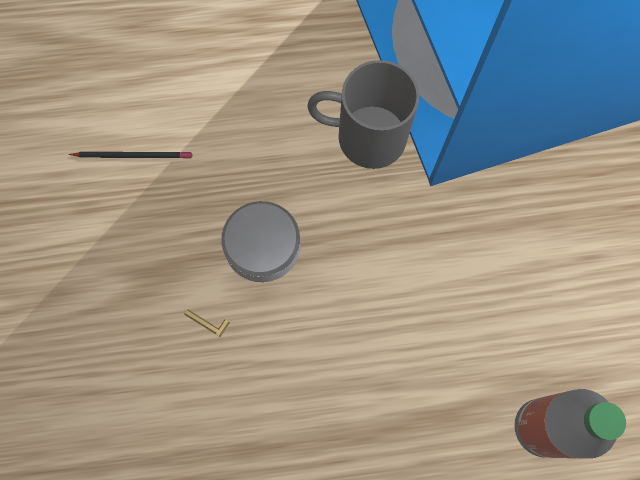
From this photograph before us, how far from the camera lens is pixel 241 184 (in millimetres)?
828

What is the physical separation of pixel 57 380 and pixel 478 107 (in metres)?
0.513

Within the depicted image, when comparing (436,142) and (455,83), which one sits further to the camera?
(436,142)

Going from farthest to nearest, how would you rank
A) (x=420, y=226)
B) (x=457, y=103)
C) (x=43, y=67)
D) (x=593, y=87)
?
(x=43, y=67) > (x=420, y=226) > (x=593, y=87) > (x=457, y=103)

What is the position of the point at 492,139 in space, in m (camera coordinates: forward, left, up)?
(0.745, -0.178, 0.104)

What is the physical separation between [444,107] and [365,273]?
0.701 ft

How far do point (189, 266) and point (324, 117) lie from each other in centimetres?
22.6

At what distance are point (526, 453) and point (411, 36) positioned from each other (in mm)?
490

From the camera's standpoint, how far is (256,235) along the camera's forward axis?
775mm

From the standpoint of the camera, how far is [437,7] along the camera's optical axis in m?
0.681

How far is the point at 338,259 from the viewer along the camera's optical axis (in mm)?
804

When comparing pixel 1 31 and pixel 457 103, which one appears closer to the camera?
pixel 457 103

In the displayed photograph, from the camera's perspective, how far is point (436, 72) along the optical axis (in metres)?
0.854

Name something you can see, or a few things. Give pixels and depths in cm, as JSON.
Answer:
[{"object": "bottle", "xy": [569, 425], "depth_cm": 61.9}, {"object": "pen", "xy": [132, 154], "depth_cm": 83.0}]

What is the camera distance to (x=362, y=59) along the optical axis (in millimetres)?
875

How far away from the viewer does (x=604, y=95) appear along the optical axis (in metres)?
0.730

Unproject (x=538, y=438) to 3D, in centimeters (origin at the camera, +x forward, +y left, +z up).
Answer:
(68.2, -20.7, -18.8)

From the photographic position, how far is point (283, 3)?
35.29 inches
